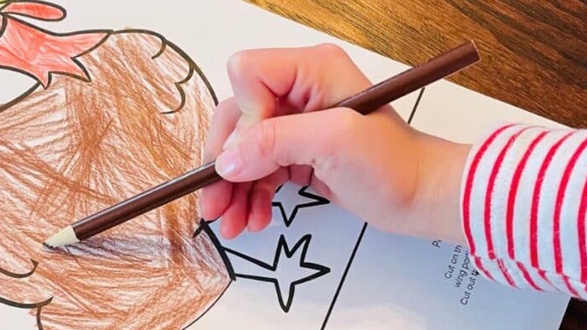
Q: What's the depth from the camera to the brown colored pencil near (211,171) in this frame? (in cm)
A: approximately 46.1 cm
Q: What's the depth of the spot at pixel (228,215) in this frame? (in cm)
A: approximately 47.9 cm
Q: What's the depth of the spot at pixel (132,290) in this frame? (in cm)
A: approximately 47.6 cm
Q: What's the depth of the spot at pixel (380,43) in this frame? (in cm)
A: approximately 50.2 cm
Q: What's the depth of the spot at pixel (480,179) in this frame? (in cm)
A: approximately 44.9 cm
